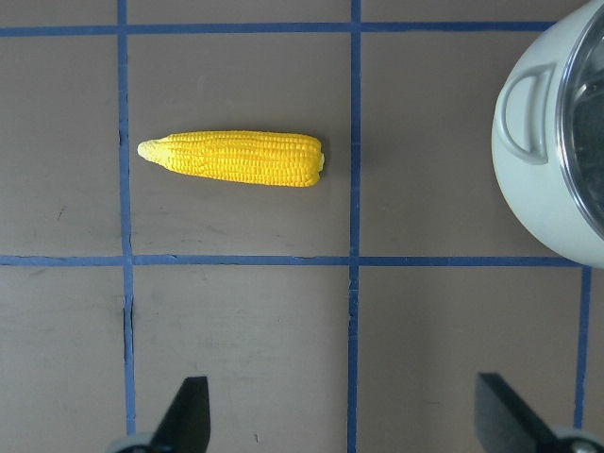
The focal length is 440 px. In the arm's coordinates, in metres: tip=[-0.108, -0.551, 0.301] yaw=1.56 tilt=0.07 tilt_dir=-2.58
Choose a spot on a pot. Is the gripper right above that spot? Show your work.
Pot: pixel (548, 123)
Spot straight below the gripper: (326, 268)
Gap right in the image ≈ 0.168 m
Gap up in the image ≈ 0.128 m
Image right, in the arm's axes = (cos(yaw), sin(yaw)) = (cos(1.56), sin(1.56)) = (0.011, 1.000)
Image up, in the arm's axes = (-sin(yaw), cos(yaw)) = (-1.000, 0.011)
Move = gap right × image right + gap up × image up = 0.168 × (0.011, 1.000) + 0.128 × (-1.000, 0.011) = (-0.126, 0.169) m
New position = tip + move = (-0.108, -0.551) + (-0.126, 0.169) = (-0.234, -0.382) m
Distance to move = √((-0.126)² + 0.169²) = 0.211 m
Lined up (within 0.02 m)? 0.211 ≥ 0.02, so no
